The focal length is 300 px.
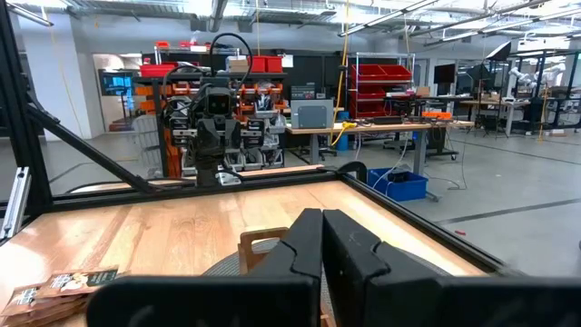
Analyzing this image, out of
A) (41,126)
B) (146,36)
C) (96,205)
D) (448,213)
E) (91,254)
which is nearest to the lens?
(91,254)

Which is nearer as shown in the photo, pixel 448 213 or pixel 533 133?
pixel 448 213

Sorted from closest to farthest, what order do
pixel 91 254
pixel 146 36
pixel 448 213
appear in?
1. pixel 91 254
2. pixel 448 213
3. pixel 146 36

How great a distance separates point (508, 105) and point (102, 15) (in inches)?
267.14

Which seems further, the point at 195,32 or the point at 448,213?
the point at 195,32

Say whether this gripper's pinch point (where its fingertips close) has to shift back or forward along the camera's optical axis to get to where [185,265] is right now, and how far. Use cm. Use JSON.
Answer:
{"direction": "forward", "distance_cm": 33.2}

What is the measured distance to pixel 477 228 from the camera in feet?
7.47

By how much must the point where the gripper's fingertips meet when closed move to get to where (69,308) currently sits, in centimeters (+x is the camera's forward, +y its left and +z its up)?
(22.9, 26.9, -14.7)

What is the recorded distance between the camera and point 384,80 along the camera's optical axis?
3.62 meters

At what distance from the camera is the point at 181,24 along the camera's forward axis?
489.0 centimetres

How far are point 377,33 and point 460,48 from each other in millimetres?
1548

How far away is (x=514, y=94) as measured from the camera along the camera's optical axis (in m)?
4.96

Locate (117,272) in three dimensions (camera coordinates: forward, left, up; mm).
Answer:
(396, 237, -146)

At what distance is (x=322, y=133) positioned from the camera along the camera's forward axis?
2.27 metres

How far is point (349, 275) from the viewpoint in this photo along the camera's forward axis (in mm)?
71

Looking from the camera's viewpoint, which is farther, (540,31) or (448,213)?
(540,31)

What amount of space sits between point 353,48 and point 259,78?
355.2cm

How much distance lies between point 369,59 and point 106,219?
4874mm

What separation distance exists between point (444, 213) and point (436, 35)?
401.9cm

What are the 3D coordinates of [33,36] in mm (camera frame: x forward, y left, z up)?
(4204, 3731, 1848)

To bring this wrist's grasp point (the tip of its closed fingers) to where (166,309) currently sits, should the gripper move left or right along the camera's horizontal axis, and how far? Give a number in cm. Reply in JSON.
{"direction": "left", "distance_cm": 2.6}

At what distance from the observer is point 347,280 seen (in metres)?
0.07

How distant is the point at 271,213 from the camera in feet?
2.03

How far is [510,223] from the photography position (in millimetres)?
2341

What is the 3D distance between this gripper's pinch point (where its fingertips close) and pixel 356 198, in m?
0.61

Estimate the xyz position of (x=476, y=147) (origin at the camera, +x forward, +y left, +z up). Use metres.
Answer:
(4.879, -3.062, 0.295)

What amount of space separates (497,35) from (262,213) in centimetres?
650.3
